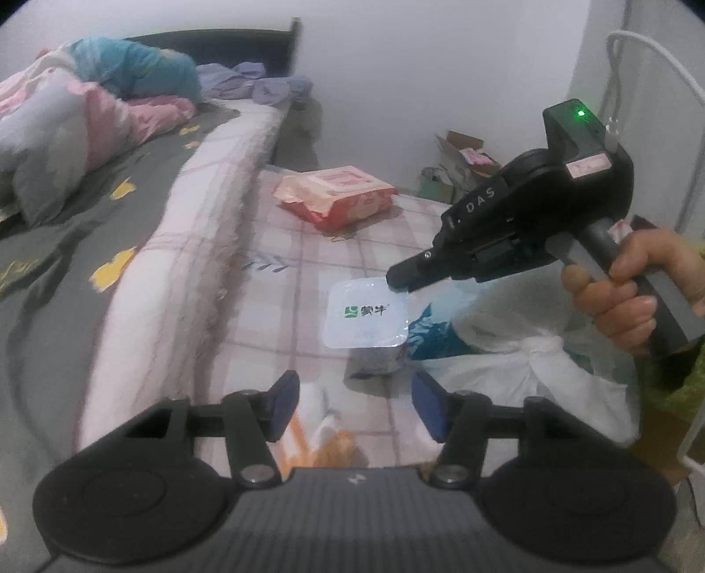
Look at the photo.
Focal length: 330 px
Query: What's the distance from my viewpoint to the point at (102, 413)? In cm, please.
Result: The point at (102, 413) sits 12.5 centimetres from the camera.
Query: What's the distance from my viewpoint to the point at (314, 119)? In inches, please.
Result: The range from the camera to the point at (314, 119) is 65.4 inches.
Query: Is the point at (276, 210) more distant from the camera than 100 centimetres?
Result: no
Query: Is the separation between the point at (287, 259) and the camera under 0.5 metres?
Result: yes
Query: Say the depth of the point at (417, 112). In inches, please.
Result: The range from the camera to the point at (417, 112) is 66.6 inches.
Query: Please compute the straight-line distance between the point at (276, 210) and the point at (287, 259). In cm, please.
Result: From the point at (276, 210) to the point at (287, 259) it is 12.7 centimetres.
